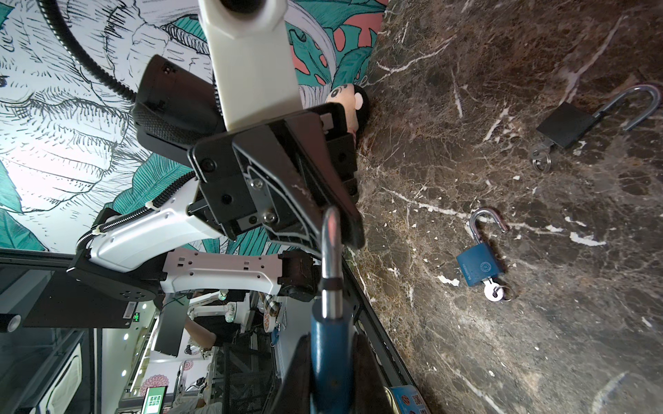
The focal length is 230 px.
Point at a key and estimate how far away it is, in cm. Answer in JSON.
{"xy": [492, 292], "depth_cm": 24.3}
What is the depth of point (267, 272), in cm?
43.0
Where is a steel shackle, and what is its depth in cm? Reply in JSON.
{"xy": [330, 250], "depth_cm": 7.2}
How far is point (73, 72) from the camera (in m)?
0.483
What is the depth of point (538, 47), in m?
0.250
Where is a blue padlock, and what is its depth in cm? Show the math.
Position in the image: (330, 344)
Edges: (312, 310), (351, 311)
Apparent size = sqrt((351 - 312)**2 + (311 - 310)**2) = 39 px
True size ~ 1.2 cm
Depth = focal length * true size / apparent size = 230 * 1.2 / 39 = 7.1 cm
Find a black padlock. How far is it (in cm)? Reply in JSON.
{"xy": [567, 123], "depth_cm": 20.9}
